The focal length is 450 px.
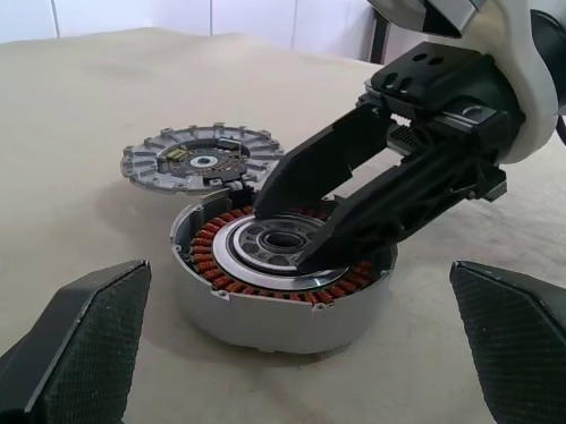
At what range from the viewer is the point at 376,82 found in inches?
8.07

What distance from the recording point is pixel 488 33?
16.9 cm

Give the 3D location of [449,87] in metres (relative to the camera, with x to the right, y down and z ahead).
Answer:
(0.063, -0.047, 0.172)

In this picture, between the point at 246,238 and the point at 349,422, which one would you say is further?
the point at 246,238

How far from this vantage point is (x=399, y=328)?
18.9 centimetres

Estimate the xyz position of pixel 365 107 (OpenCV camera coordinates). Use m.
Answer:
(0.039, -0.050, 0.216)

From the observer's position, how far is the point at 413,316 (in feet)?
0.643

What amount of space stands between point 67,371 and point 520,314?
0.241 ft

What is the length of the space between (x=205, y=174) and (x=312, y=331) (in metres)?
0.120

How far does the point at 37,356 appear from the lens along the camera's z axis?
0.192ft

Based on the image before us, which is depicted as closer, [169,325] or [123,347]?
[123,347]

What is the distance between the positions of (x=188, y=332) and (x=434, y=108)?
132mm

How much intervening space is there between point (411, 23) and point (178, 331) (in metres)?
0.153

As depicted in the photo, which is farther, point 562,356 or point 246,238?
point 246,238

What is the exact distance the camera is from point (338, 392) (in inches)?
6.28

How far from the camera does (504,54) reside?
0.169 metres

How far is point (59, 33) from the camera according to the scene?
0.737 meters

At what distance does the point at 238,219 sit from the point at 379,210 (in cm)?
7.1

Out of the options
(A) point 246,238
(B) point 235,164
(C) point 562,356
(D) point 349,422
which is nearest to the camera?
(C) point 562,356

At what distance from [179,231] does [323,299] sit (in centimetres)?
7.3

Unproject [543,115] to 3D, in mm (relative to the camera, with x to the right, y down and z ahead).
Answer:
(99, -37, 173)

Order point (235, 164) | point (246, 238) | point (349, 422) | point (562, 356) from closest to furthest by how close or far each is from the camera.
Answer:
point (562, 356), point (349, 422), point (246, 238), point (235, 164)

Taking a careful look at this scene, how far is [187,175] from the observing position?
25.0cm
